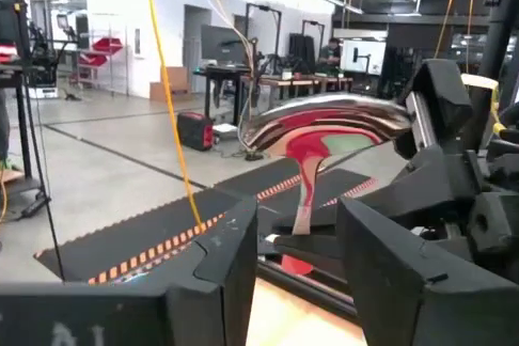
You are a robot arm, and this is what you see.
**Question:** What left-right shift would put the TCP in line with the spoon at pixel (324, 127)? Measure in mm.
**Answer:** Right: 18 mm

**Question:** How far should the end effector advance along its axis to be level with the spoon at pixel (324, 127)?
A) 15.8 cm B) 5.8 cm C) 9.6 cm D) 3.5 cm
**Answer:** B

